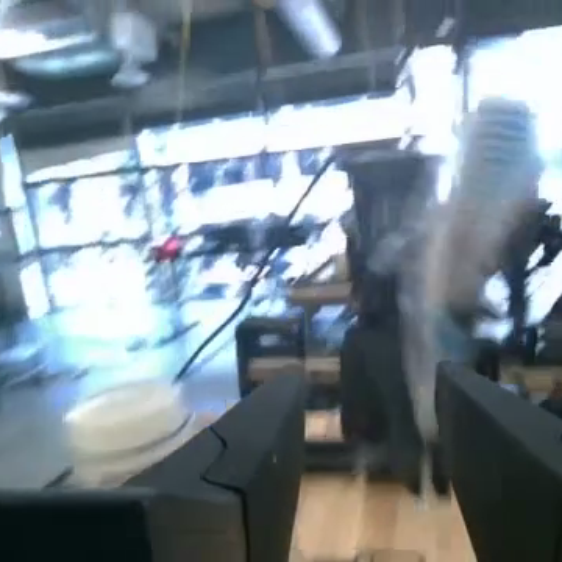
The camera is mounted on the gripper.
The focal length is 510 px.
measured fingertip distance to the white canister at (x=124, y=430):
15.1 in
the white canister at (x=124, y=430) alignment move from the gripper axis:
7.3 in left / 8.1 in down
